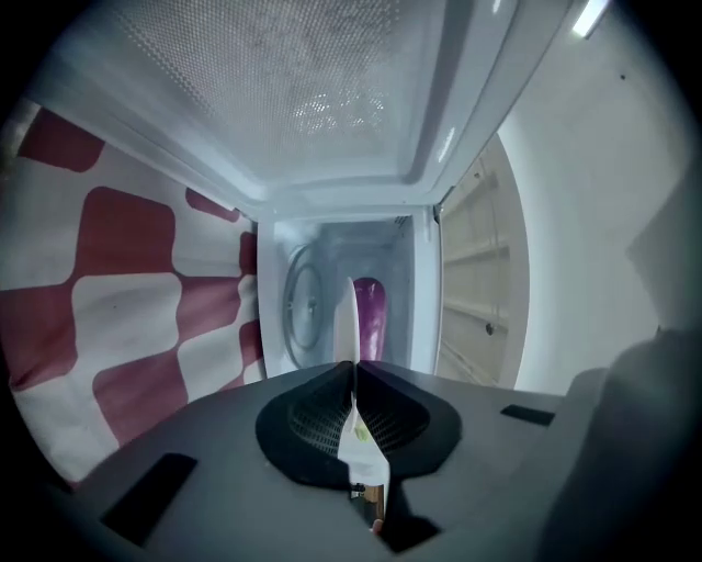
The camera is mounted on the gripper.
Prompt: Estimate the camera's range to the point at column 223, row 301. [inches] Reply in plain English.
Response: I'd say 6.3 inches.

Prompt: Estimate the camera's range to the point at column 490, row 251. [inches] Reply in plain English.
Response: I'd say 108.7 inches.

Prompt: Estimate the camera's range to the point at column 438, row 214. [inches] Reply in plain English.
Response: I'd say 6.9 inches.

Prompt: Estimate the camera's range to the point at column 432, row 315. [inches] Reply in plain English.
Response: I'd say 7.1 inches.

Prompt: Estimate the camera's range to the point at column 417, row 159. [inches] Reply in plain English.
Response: I'd say 4.3 inches.

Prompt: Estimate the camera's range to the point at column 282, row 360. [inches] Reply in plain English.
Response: I'd say 8.5 inches.

